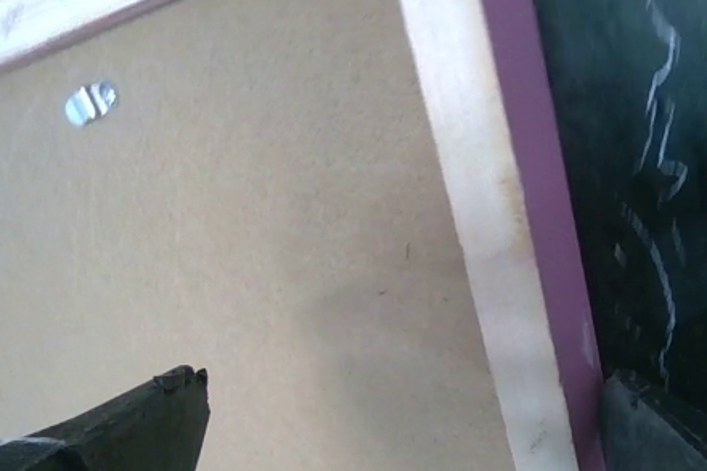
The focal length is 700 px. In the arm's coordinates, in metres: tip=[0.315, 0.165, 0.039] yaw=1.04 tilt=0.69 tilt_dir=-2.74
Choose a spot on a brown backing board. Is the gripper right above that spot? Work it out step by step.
Brown backing board: pixel (55, 258)
Where the gripper would land: (447, 341)
Gap right in the picture: about -0.160 m
Gap up in the picture: about -0.015 m (measured in the arm's xy plane; from this camera angle, the point appears above the landing spot)
Picture right, in the arm's axes = (cos(yaw), sin(yaw)) = (cos(1.04), sin(1.04)) = (0.506, 0.862)
Picture up, in the arm's axes = (-sin(yaw), cos(yaw)) = (-0.862, 0.506)
Move = gap right * picture right + gap up * picture up = -0.160 * (0.506, 0.862) + (-0.015) * (-0.862, 0.506) = (-0.068, -0.146) m
Goal = tip + move = (0.315, 0.165) + (-0.068, -0.146) = (0.247, 0.019) m
Length of the move = sqrt((-0.068)^2 + (-0.146)^2) = 0.161 m
Lined up (within 0.02 m)? 0.161 >= 0.02, so no
